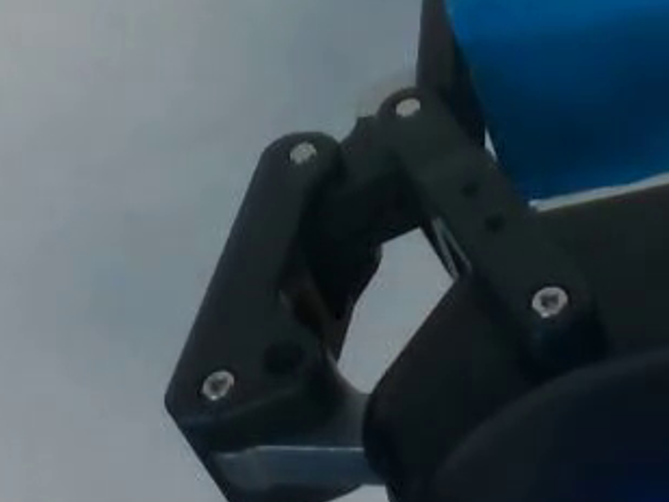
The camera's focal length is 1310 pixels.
Question: Find the depth of the point at <11, 312>. Answer in centimetres.
Answer: 44.2

Question: How far is the point at <87, 392> from where the picture was taken (centimetres)?
Answer: 46.8

Question: From this vantage point, how far off is the point at <215, 141> (centimetres)?
Answer: 38.1

Question: Is distance camera to the point at <16, 381> smaller than 70 cm?
Answer: yes

Question: what depth is the point at <50, 135> at
Answer in centimetres.
Answer: 38.5

Question: From where this photo was taken, how far away is the point at <46, 295> (centimetres)?
Answer: 43.4

